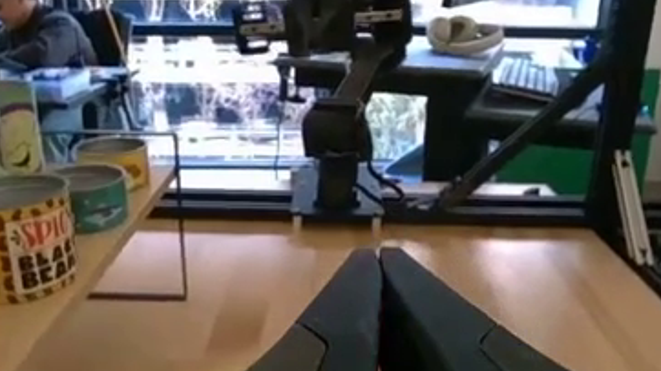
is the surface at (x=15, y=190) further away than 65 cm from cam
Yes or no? no
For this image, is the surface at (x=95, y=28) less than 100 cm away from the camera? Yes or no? no
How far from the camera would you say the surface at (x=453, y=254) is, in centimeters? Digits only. 74
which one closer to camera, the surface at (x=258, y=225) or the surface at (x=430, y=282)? surface at (x=430, y=282)
